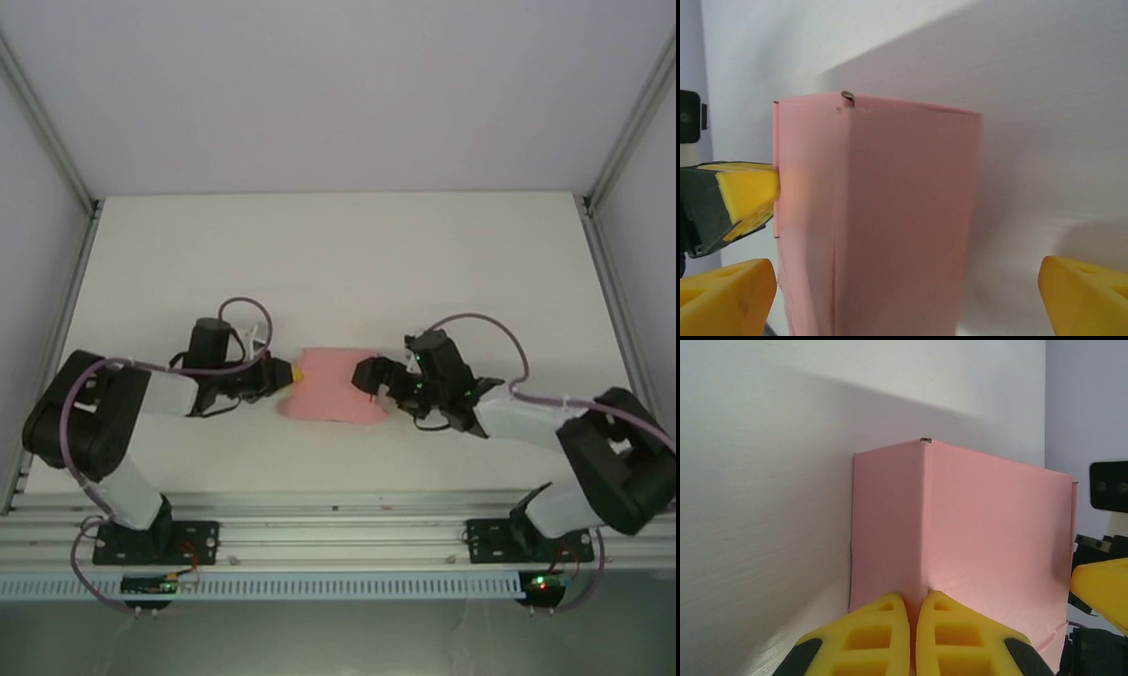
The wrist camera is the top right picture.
need to line up on the paper box located at (889, 211), how much each way
[cm] -> 0.5 to the left, then 3.1 up
Give the depth of the paper box located at (889, 211) relative to the camera. [cm] Just the number. -> 7.2
